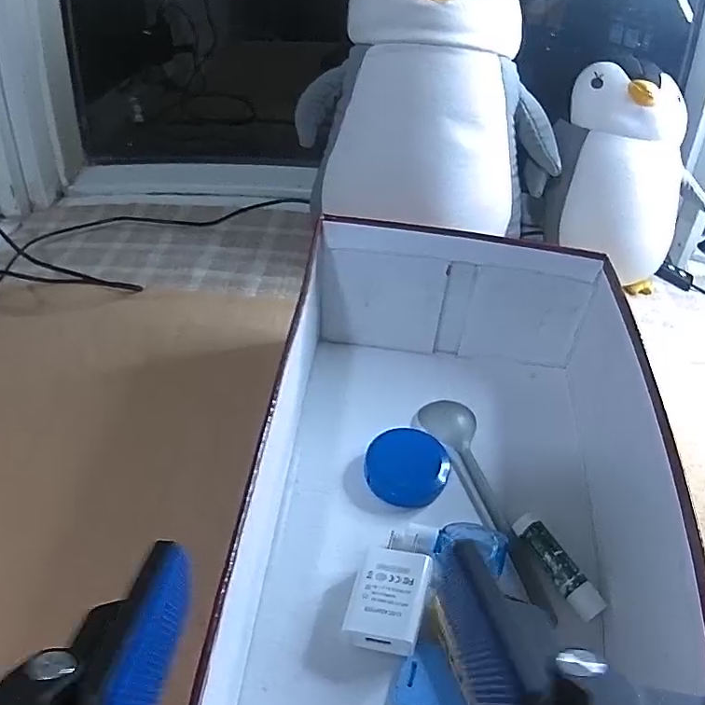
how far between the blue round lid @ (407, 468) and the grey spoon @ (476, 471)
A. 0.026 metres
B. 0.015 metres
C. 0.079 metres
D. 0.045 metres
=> D
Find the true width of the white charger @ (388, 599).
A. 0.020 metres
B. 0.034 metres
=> B
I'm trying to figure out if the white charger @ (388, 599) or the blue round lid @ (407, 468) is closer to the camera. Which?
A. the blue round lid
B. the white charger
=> B
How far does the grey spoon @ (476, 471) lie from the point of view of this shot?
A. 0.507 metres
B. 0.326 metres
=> B
